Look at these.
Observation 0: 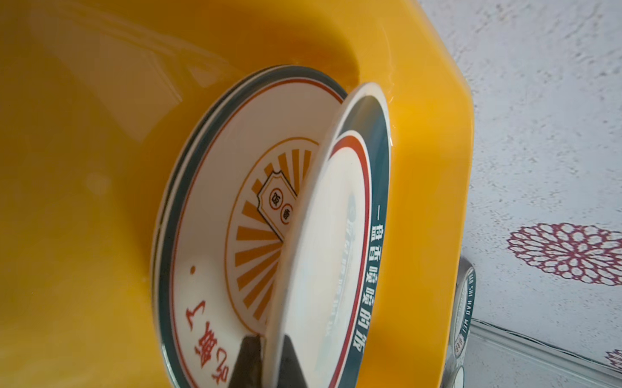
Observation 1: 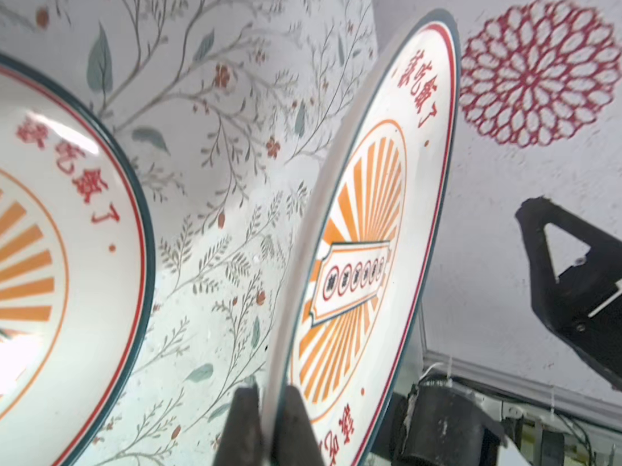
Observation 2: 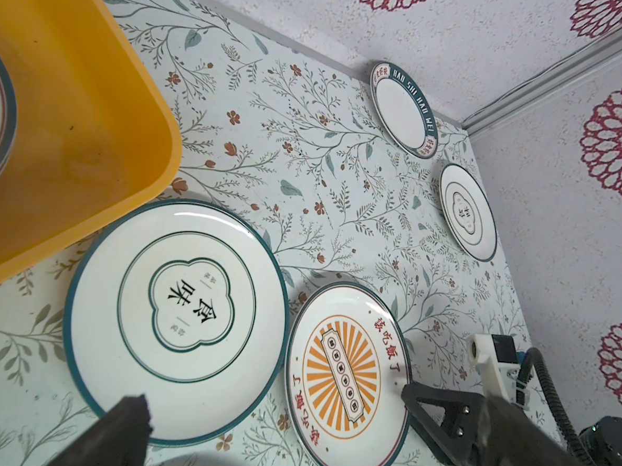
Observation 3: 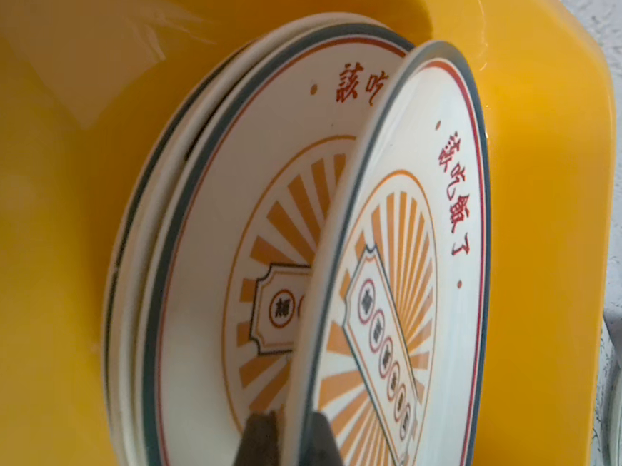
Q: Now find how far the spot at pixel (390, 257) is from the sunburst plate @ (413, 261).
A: Approximately 2.2 cm.
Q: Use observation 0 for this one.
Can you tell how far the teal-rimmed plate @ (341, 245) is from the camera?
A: The camera is 18.3 cm from the teal-rimmed plate @ (341, 245).
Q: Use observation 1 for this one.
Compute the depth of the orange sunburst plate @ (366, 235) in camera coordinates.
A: Around 15.4 cm.
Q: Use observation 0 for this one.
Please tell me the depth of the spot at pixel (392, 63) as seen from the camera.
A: Around 17.5 cm.
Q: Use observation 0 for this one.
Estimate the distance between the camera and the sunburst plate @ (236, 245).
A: Depth: 13.0 cm.
